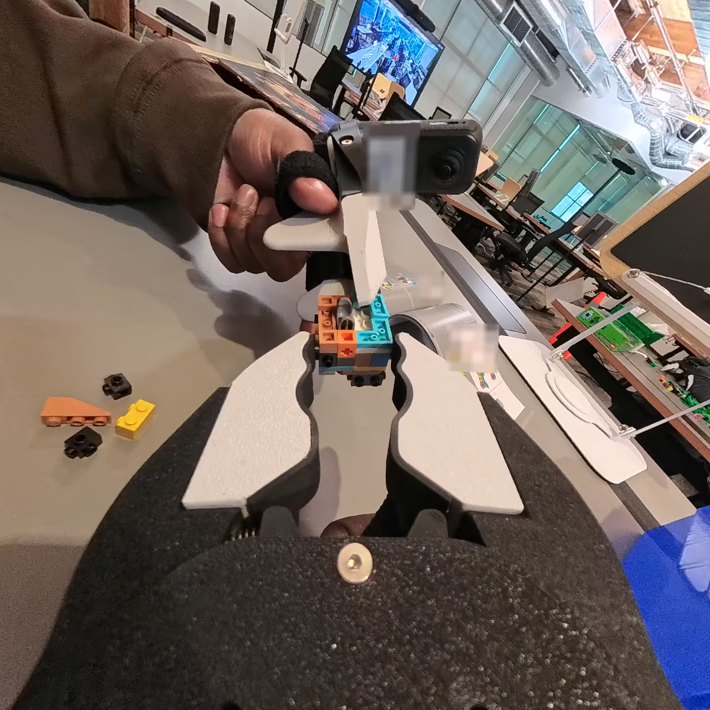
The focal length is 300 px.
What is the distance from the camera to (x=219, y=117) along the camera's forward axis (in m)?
0.195

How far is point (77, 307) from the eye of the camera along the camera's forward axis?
0.177 m

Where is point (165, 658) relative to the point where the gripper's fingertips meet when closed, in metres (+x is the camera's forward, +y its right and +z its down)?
(-0.105, -0.025, 0.049)

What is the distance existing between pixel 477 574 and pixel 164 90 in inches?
11.70

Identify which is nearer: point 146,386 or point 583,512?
point 583,512

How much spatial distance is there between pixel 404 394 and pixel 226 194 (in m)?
0.198

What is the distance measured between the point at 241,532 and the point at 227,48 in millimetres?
2165

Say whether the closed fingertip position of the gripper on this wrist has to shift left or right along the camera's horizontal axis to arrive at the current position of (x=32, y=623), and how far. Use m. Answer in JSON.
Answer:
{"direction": "left", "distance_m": 0.108}

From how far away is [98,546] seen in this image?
2.15 inches

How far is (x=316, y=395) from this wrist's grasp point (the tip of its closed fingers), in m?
0.090

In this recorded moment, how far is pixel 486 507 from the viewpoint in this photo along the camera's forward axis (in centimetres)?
6.3

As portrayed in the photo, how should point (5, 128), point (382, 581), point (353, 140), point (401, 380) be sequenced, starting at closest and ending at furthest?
point (382, 581) → point (401, 380) → point (353, 140) → point (5, 128)

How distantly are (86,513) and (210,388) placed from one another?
3.12 inches

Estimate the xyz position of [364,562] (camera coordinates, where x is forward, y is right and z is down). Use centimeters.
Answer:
(5.1, 0.2, 3.6)

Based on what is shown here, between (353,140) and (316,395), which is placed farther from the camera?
(316,395)

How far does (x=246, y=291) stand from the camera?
257 mm

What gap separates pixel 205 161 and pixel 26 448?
0.632 feet

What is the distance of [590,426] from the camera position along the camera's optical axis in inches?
15.86

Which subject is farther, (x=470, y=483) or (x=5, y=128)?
(x=5, y=128)

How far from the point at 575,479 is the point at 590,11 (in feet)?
20.820

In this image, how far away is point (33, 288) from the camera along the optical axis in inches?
6.78

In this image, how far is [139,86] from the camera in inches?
7.67

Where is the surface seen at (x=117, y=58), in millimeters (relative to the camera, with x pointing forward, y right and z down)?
(196, -156, -194)

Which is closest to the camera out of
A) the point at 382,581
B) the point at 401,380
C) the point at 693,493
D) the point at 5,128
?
the point at 382,581

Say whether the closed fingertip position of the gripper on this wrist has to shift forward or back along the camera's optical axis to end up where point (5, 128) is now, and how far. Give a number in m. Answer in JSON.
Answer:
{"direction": "forward", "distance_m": 0.044}

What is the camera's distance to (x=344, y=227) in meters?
0.141

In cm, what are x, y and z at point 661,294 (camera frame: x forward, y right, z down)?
(37.6, 38.6, -7.7)
